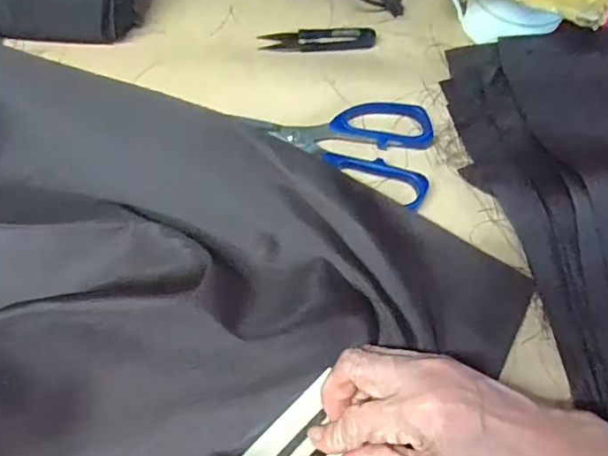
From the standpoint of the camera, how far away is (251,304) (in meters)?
0.296

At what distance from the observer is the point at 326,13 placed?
44.5 centimetres

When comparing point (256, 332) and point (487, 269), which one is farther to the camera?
point (487, 269)

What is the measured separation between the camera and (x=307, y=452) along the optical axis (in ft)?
0.952

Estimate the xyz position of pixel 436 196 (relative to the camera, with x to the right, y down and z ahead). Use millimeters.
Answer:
(100, -24, 376)

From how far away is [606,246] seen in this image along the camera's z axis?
336mm

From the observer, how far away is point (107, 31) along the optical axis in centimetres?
38.9

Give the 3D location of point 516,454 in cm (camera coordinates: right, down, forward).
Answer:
(10.4, 11.1, 24.3)

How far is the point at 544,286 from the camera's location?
341 mm

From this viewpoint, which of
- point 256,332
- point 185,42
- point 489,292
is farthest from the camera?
point 185,42

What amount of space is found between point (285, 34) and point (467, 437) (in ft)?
1.127

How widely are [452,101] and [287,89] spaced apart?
0.136m

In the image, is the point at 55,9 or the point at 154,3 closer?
the point at 55,9

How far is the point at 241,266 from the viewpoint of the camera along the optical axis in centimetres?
33.2

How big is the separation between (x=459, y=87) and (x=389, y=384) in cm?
26.2

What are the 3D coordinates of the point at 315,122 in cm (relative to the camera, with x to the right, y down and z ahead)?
(0.9, -8.2, 38.5)

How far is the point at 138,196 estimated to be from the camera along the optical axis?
0.351m

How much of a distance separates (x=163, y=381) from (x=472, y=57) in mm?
350

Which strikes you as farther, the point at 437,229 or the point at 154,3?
the point at 154,3

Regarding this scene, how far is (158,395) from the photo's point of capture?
27.4 cm

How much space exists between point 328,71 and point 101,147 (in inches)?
7.48

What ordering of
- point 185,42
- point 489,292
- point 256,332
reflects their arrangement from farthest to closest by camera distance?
point 185,42 > point 489,292 > point 256,332

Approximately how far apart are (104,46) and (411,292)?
31.4cm
